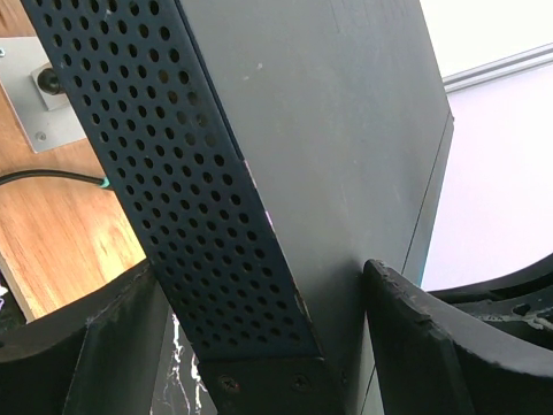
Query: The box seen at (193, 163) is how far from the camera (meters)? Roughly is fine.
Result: 0.11 meters
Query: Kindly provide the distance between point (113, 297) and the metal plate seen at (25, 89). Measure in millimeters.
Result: 361 millimeters
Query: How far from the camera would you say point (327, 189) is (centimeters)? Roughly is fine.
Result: 14 centimeters
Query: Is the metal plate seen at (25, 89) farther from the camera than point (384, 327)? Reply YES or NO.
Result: YES
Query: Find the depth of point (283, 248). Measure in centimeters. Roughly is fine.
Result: 11 centimeters
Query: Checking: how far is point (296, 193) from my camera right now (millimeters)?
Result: 120 millimeters
